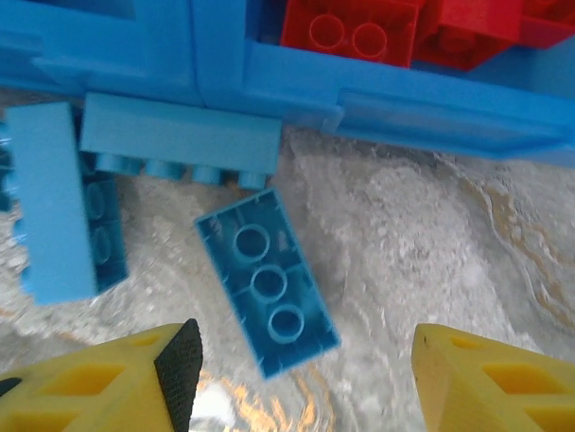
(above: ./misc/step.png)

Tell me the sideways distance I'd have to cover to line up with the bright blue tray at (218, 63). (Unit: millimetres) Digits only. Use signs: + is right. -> -22
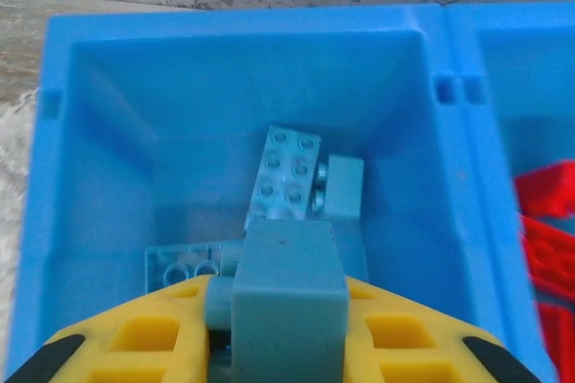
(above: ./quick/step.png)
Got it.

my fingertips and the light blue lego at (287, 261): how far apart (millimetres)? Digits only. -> 30
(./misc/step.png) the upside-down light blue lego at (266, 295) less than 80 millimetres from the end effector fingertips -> Yep.
